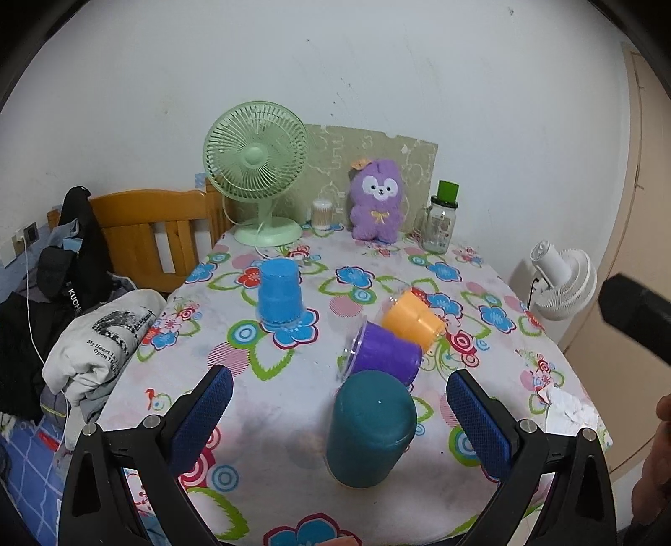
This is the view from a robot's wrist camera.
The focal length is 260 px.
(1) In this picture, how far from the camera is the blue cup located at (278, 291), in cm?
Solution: The z-distance from the camera to the blue cup located at (278, 291) is 33.4 centimetres.
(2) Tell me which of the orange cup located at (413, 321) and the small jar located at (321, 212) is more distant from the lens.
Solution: Looking at the orange cup located at (413, 321) and the small jar located at (321, 212), the one further back is the small jar.
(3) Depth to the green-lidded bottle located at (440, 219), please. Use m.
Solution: From the viewpoint of this photo, the green-lidded bottle located at (440, 219) is 0.584 metres away.
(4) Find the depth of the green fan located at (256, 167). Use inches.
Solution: In camera coordinates, the green fan located at (256, 167) has a depth of 17.1 inches.
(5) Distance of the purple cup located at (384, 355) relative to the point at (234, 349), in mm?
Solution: The distance of the point at (234, 349) from the purple cup located at (384, 355) is about 191 millimetres.
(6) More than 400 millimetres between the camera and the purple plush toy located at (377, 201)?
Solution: Yes
